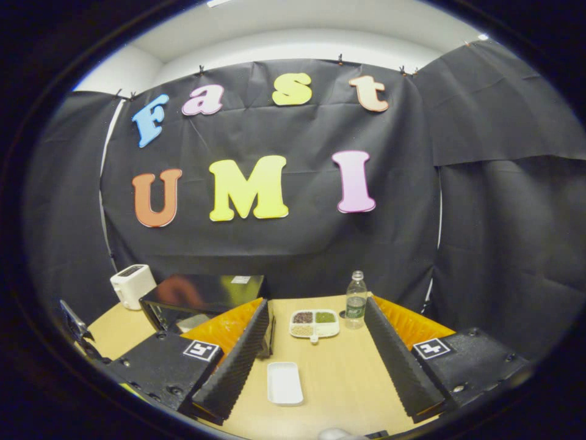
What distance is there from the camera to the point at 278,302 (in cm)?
71.8

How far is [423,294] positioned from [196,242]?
45.07 inches

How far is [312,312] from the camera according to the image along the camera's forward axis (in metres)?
0.601

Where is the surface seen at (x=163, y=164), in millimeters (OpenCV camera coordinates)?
(-639, -307, 780)

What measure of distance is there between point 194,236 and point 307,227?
20.09 inches

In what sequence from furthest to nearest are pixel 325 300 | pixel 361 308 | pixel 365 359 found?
pixel 325 300 > pixel 361 308 > pixel 365 359

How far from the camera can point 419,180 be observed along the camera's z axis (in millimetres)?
742

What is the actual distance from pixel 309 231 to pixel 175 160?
28.93 inches

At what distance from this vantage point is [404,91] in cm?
68.5

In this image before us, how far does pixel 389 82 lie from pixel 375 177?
649 mm

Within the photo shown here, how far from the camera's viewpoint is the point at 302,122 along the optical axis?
2.508 ft

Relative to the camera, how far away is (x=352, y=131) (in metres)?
0.751

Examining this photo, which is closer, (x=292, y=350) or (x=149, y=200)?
(x=292, y=350)

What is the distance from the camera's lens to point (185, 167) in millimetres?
788

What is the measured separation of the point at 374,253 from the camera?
0.782 m

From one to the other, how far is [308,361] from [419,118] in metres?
1.190

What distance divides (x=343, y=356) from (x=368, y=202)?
2.103ft

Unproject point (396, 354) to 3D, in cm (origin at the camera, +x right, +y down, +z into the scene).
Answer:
(4.9, 7.6, 6.5)

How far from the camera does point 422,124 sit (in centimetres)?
70.2

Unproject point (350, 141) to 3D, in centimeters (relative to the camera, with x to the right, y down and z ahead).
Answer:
(23.6, -38.1, 75.5)

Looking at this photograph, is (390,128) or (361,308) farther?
(390,128)

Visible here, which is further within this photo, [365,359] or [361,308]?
[361,308]

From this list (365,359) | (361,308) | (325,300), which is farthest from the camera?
(325,300)
